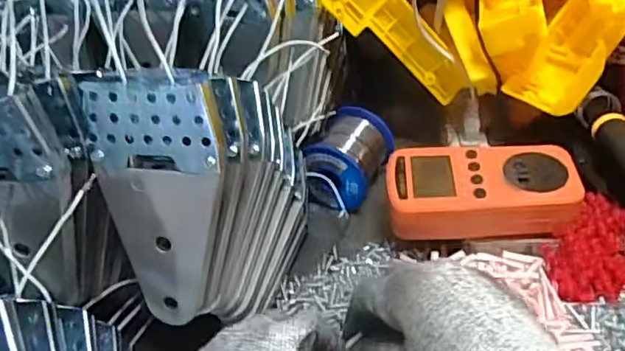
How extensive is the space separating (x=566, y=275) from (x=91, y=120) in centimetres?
30.2

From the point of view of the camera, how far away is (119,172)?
0.288m

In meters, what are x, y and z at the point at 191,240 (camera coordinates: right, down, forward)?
(-0.063, 0.033, 0.295)

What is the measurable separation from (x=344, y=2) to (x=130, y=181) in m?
0.239

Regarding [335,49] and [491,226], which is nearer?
[491,226]

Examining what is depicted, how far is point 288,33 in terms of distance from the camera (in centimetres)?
40.1

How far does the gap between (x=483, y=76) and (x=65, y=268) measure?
12.30 inches

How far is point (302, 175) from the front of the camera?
429mm

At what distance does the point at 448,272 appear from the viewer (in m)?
0.289

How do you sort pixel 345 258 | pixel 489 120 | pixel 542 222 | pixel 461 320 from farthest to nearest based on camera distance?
pixel 489 120, pixel 345 258, pixel 542 222, pixel 461 320

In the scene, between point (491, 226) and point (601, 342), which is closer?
point (601, 342)

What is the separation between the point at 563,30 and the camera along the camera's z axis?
42.9cm

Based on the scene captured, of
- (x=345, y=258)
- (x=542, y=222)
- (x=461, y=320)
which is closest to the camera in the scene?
(x=461, y=320)

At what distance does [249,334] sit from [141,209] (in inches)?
3.33

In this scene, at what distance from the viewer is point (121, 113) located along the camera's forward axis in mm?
277

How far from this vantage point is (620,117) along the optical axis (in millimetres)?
409

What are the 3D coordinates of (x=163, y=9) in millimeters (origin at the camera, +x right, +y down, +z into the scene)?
(-101, -112, 385)

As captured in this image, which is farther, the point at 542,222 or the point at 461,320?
the point at 542,222

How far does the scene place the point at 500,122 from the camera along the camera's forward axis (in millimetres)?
469

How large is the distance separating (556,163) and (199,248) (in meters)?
0.254

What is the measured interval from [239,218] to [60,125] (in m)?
0.107

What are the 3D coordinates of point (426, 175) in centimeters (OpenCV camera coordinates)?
(8.1, 0.0, 40.5)

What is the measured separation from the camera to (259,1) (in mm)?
367
